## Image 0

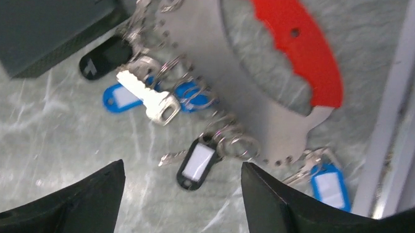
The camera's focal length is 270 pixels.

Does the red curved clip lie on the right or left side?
Right.

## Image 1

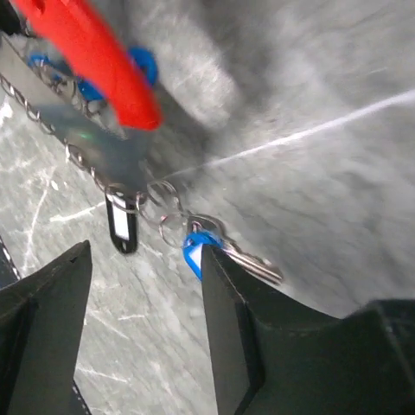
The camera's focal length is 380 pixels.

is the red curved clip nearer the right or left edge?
Left.

